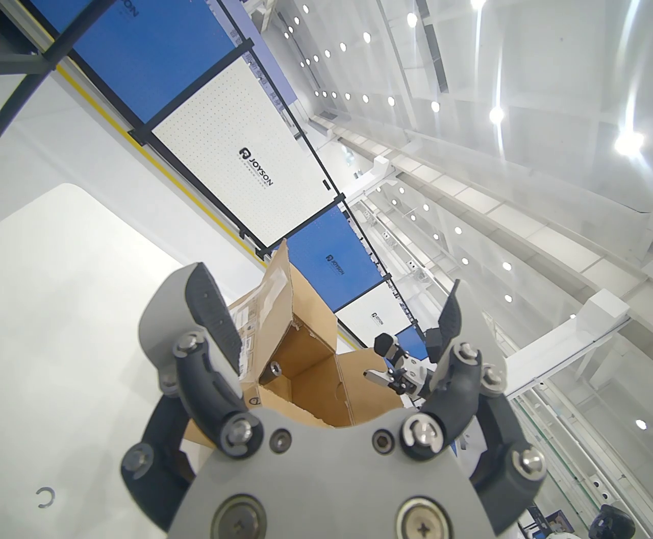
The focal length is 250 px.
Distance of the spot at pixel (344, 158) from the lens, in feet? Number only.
26.3
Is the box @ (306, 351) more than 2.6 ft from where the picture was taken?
No
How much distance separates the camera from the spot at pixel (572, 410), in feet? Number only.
19.7
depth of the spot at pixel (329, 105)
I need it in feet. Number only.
28.0
